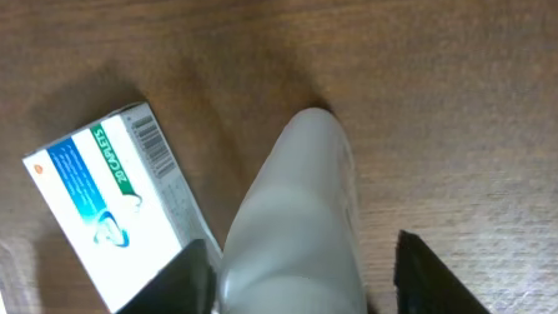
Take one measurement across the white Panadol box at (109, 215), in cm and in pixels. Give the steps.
Actual size ≈ 5.4 cm
Edges: (67, 237), (183, 179)
Size in the image = √((183 - 67)² + (237 - 179)²) = 130 px
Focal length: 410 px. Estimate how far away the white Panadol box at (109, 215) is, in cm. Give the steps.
Distance from the camera = focal length × actual size / size in the image = 410 × 5.4 / 130 = 17.0 cm
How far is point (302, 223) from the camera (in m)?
0.09
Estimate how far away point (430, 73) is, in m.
0.16
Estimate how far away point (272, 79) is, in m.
0.17
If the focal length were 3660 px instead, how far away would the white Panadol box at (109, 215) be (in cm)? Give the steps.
Distance from the camera = focal length × actual size / size in the image = 3660 × 5.4 / 130 = 152.0 cm
